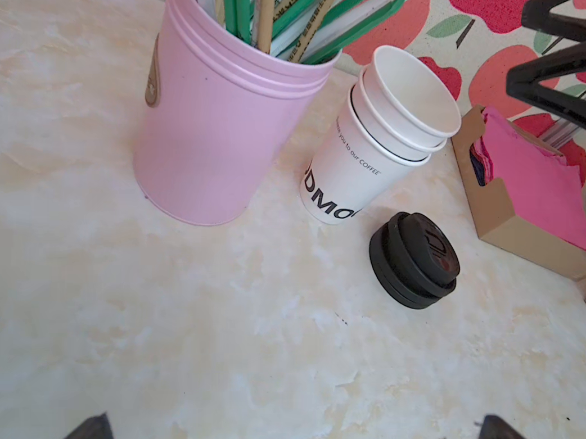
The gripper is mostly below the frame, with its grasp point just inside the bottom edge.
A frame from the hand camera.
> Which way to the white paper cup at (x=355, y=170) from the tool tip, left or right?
right
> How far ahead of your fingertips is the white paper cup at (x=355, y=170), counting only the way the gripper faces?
231 millimeters
